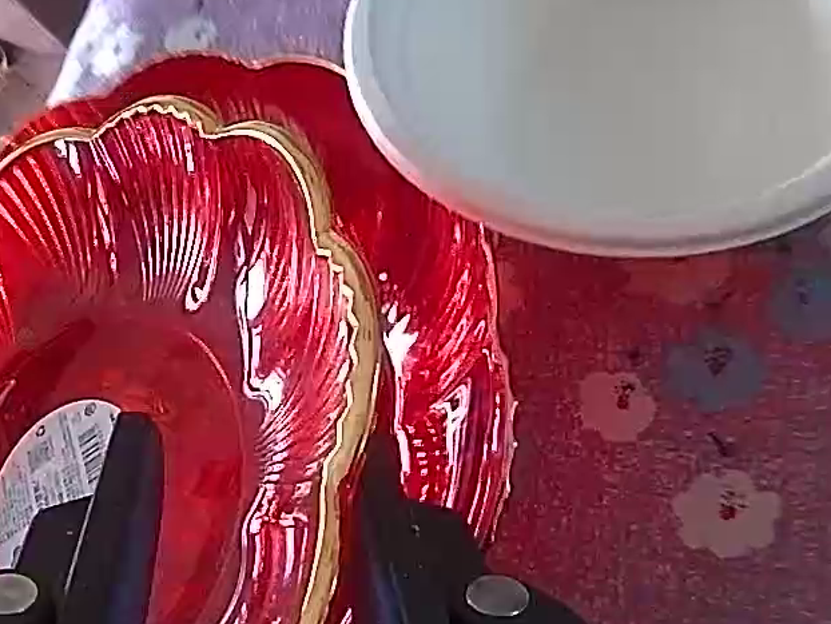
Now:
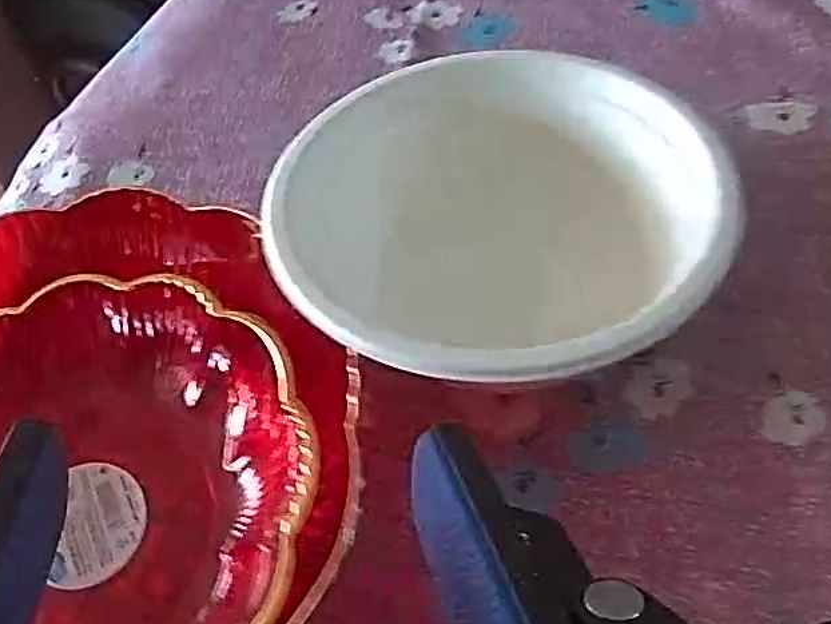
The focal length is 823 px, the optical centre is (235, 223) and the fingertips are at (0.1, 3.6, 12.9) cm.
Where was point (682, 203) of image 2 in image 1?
out of view
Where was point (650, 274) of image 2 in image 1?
out of view
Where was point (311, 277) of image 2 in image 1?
[415, 133]
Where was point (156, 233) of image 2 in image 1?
[221, 101]
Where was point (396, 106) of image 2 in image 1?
out of view
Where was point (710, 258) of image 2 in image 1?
out of view
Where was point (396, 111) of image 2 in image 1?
out of view
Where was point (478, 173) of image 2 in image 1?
out of view
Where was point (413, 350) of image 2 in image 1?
[565, 218]
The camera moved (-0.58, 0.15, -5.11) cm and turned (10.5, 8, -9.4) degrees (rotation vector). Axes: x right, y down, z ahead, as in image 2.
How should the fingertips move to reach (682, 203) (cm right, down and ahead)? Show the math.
In image 1: out of view, so can't triangulate
Depth by eye ≈ 20.8 cm
Right of the camera ≈ 12.6 cm
Down from the camera ≈ -0.6 cm
From the fingertips = (right, down, depth) − fingertips = (12.6, -0.6, 20.8) − (0.1, 3.6, 12.9) = (12.5, -4.2, 7.9) cm
If I closed now, would that point be between the fingertips? no
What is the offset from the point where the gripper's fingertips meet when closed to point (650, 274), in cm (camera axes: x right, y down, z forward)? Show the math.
In image 1: out of view, so can't triangulate
Depth by eye ≈ 21.9 cm
Right of the camera ≈ 12.2 cm
Down from the camera ≈ 1.5 cm
From the fingertips = (right, down, depth) − fingertips = (12.2, 1.5, 21.9) − (0.1, 3.6, 12.9) = (12.1, -2.1, 9.0) cm
If I closed now, would that point be between the fingertips? no
